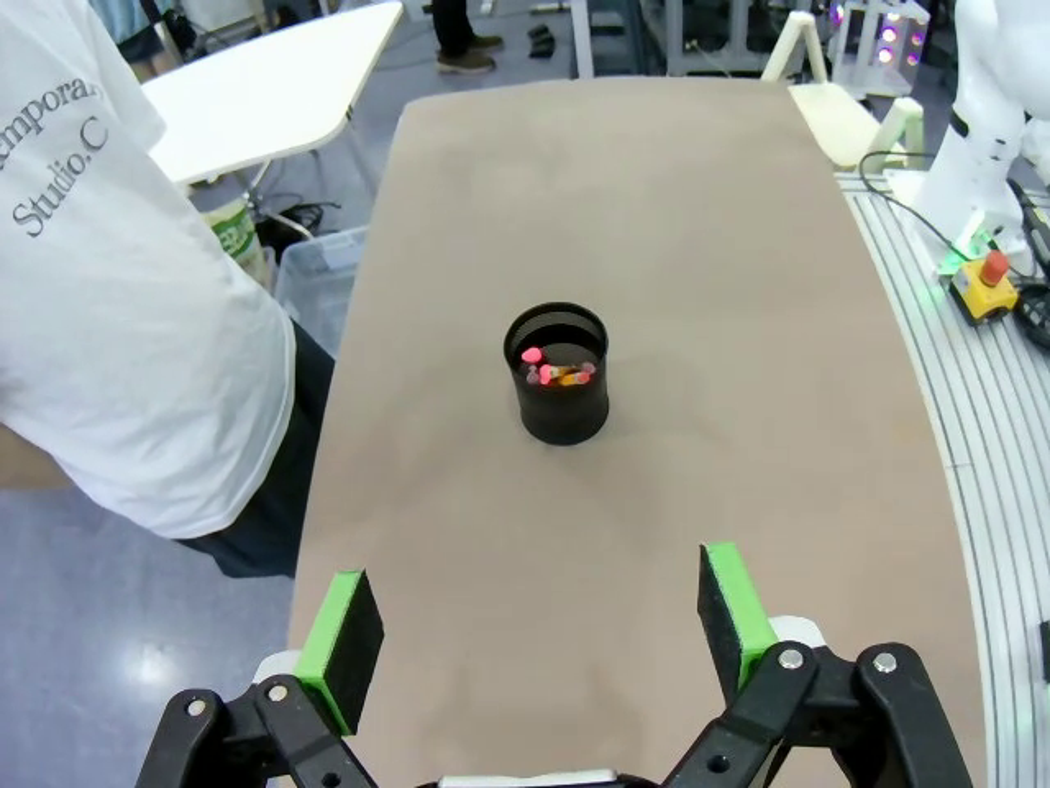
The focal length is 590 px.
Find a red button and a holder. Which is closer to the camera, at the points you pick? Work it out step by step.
Red button: pixel (985, 271), depth: about 63.0 cm
Holder: pixel (558, 399), depth: about 46.4 cm
Compare the depths: 46.4 < 63.0
Closer to the camera: holder
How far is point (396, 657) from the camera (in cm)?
45.3
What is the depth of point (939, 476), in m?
0.459
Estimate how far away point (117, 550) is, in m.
1.576
